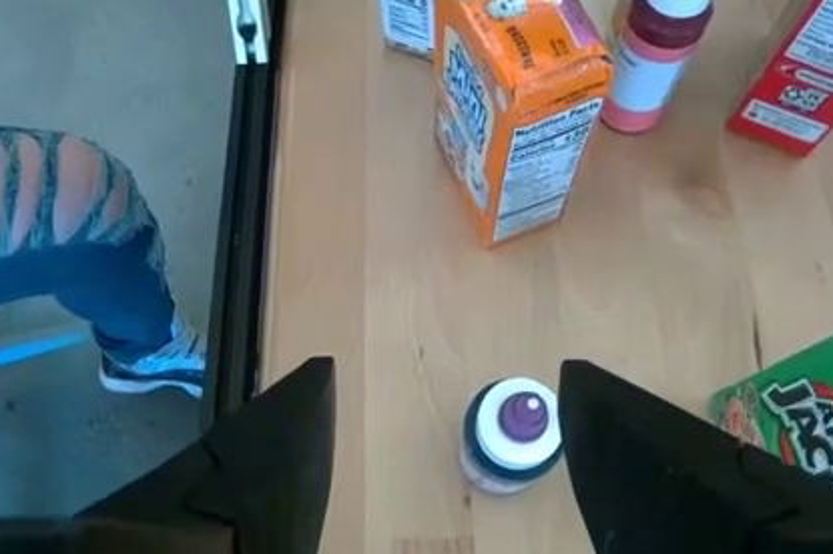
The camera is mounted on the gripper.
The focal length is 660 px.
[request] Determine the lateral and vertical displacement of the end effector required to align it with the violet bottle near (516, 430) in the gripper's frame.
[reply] right: 2.7 cm and down: 5.8 cm
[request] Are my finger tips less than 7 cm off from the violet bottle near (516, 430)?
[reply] no
